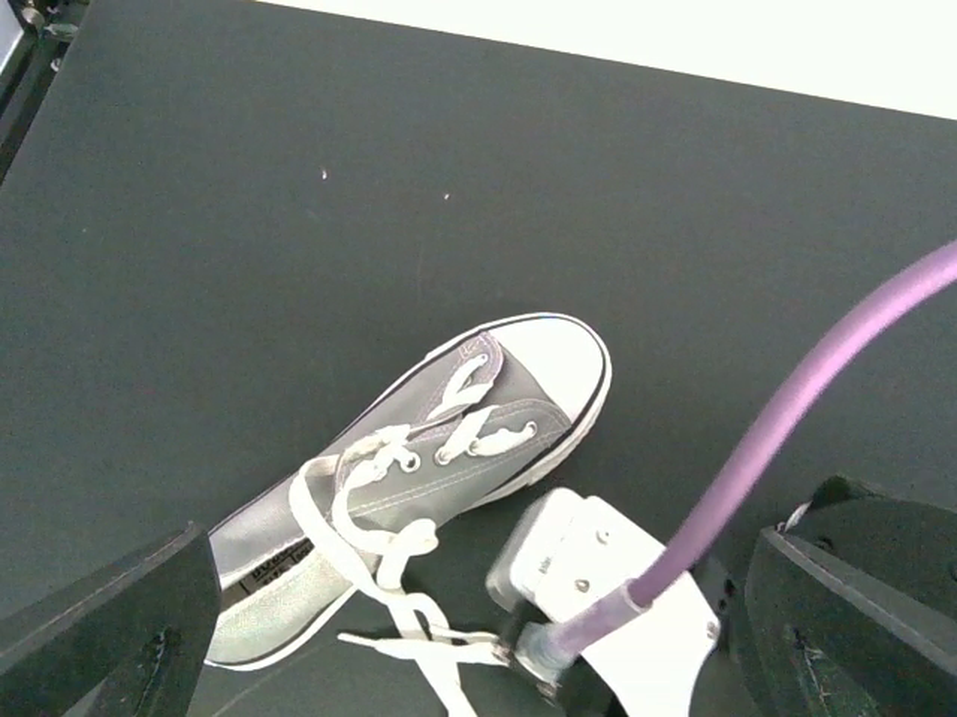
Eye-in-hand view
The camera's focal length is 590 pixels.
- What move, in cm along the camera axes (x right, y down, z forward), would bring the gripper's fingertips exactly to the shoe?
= (0.6, -1.0, 19.3)
